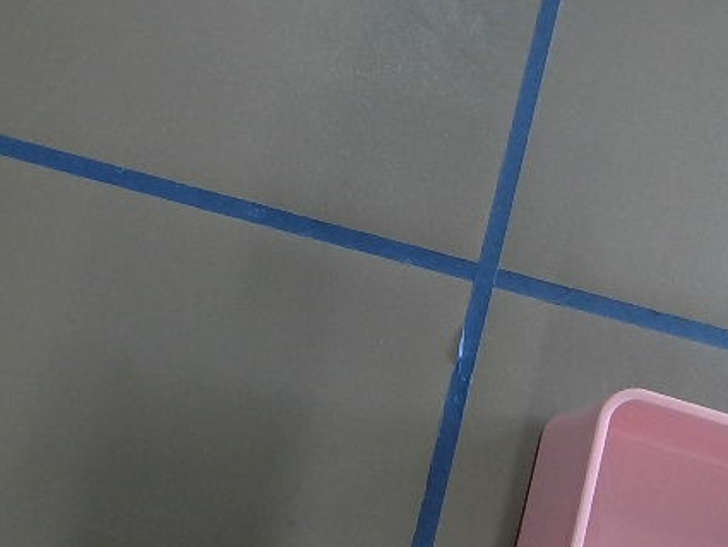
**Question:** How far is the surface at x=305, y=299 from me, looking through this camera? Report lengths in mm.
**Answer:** 401mm.

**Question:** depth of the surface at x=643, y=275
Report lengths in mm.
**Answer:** 412mm.

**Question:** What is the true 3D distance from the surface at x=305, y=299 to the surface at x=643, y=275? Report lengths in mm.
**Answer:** 176mm.

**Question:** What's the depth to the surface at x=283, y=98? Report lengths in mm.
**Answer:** 417mm.

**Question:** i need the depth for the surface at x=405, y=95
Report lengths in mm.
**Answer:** 421mm.

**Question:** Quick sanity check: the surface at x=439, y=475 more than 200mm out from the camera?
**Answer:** Yep.

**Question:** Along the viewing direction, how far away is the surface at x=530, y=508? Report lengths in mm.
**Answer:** 376mm.

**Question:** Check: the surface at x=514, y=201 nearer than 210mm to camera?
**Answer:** Nope.

